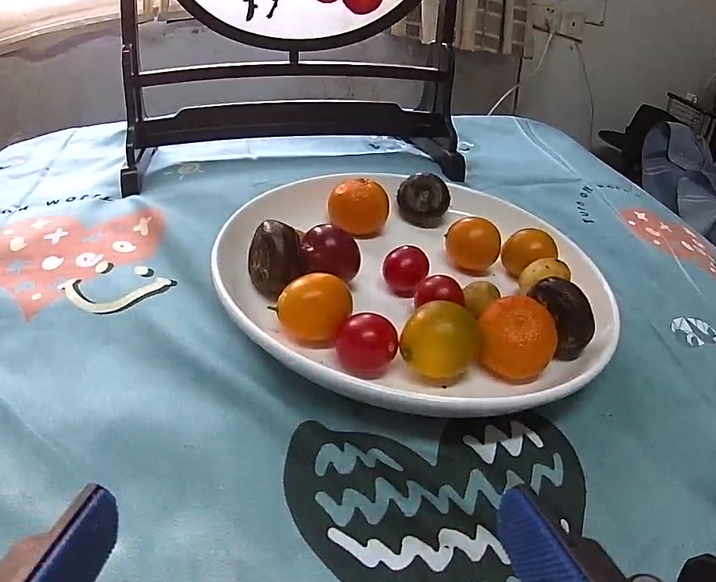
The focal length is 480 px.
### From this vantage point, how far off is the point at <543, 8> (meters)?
1.057 meters

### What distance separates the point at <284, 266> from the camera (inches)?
10.5 inches

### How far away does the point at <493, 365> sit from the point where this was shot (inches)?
9.4 inches

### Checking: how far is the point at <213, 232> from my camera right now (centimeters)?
34.6 centimeters

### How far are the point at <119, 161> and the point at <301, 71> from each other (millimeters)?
230 millimeters

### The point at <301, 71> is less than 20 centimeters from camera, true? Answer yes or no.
No

